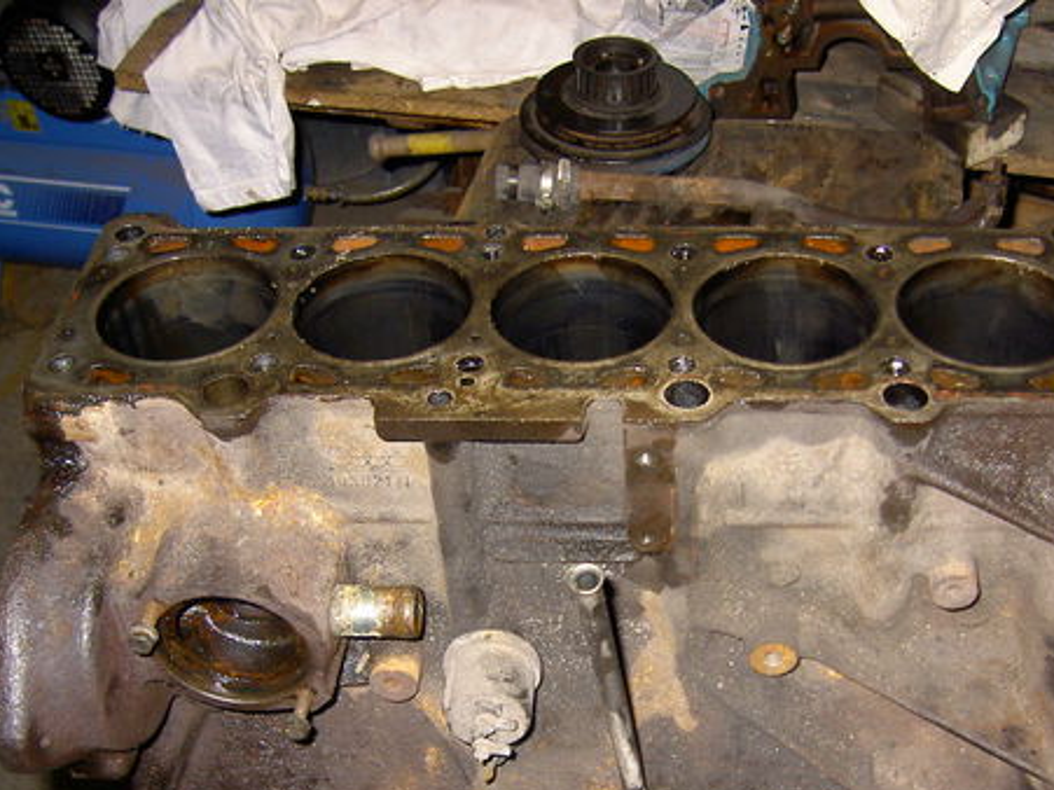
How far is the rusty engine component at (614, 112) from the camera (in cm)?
122.0
